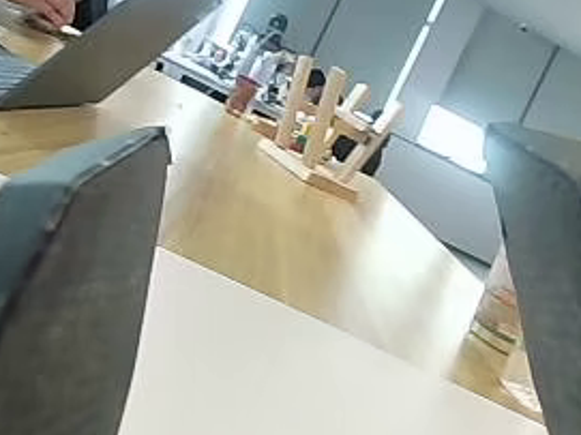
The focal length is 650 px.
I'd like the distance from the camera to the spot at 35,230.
Roughly 6.8 cm.

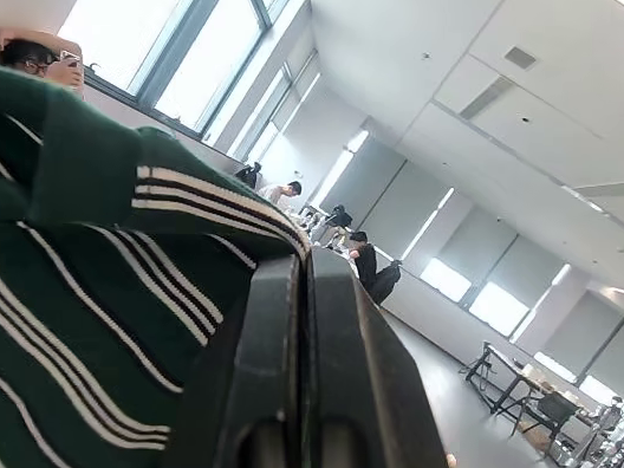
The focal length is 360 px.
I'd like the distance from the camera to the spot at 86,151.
Roughly 8.0 cm.

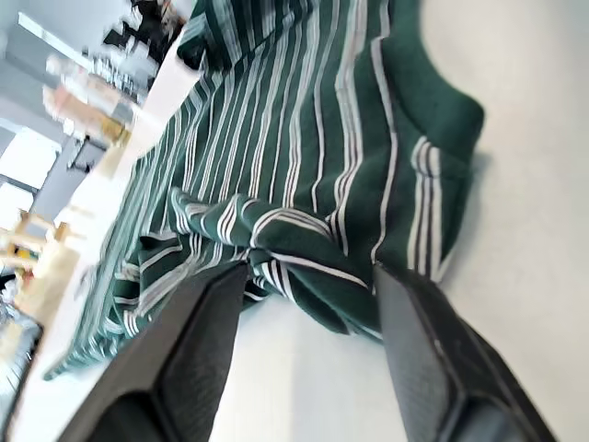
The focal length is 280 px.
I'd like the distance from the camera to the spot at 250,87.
Roughly 26.0 cm.

